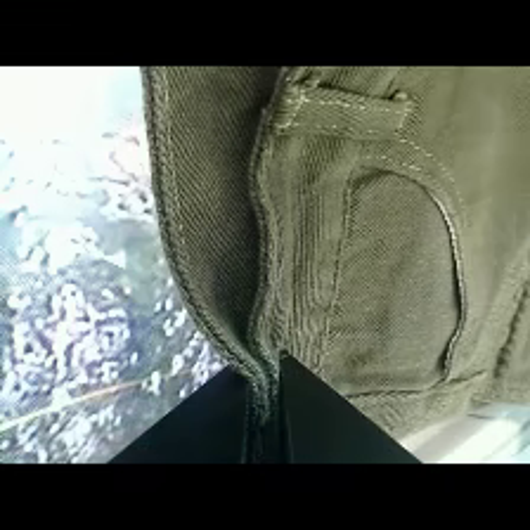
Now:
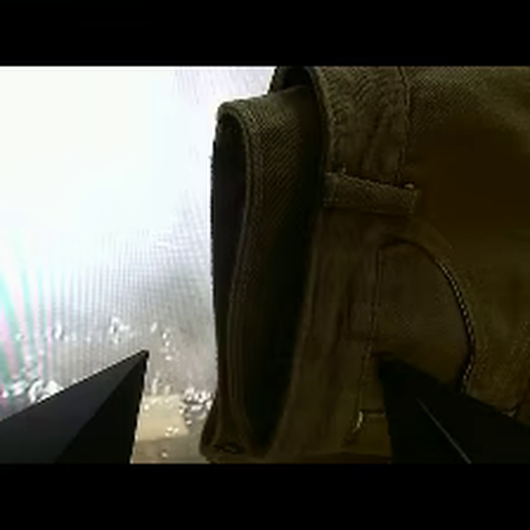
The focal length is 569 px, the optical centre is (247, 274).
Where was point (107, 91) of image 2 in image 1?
out of view
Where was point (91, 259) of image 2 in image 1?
out of view
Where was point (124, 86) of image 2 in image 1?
out of view
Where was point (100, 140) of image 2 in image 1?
out of view
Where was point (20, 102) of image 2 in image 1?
out of view
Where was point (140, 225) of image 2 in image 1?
out of view
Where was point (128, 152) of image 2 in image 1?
out of view
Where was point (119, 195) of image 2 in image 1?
out of view
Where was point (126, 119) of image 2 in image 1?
out of view
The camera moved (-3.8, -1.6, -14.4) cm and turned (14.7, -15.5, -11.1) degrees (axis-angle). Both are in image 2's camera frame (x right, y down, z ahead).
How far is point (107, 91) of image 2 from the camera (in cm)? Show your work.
Match in image 1: out of view, so can't triangulate
Depth by eye ≈ 23.1 cm
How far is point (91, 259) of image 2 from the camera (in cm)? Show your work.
Match in image 1: out of view, so can't triangulate
Depth by eye ≈ 23.9 cm
